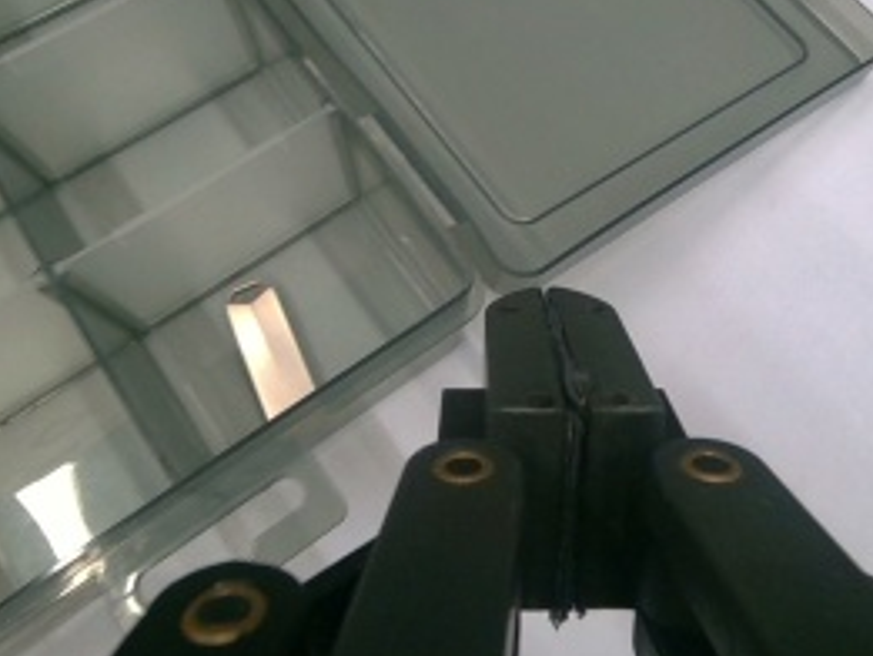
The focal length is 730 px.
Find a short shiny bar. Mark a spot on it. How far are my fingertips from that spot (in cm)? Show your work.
Where the fingertips would meet: pixel (540, 357), depth ≈ 11.2 cm
Short shiny bar: pixel (265, 353), depth ≈ 16.7 cm
Forward = object depth − fingertip depth = 16.7 − 11.2 = 5.5 cm
Right of the fingertips ≈ -5.9 cm
Down from the fingertips ≈ 0.3 cm
Distance = √(forward² + right² + down²) = √(5.5² + (-5.9)² + 0.3²) = 8.1 cm
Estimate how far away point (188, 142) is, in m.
0.19
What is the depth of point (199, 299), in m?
0.17
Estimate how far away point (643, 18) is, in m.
0.21
